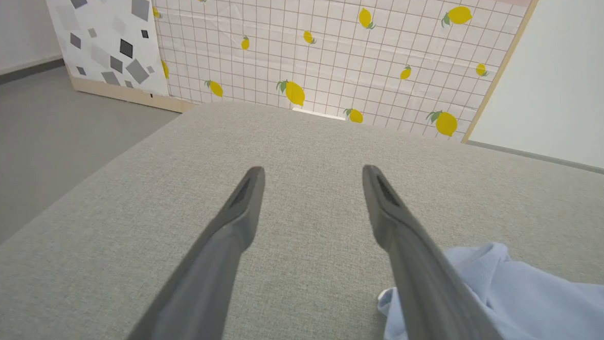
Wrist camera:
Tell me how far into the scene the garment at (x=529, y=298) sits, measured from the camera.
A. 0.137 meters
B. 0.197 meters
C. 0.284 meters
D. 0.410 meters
B

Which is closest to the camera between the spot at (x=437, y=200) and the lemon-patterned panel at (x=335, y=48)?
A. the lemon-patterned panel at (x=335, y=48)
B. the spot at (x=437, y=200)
B

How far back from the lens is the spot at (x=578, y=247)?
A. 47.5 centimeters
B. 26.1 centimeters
B

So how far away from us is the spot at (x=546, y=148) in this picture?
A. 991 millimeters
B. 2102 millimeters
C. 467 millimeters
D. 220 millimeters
A

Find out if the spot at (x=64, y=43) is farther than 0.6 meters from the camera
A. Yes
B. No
A

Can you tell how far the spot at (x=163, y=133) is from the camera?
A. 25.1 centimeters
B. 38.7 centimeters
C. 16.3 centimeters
B

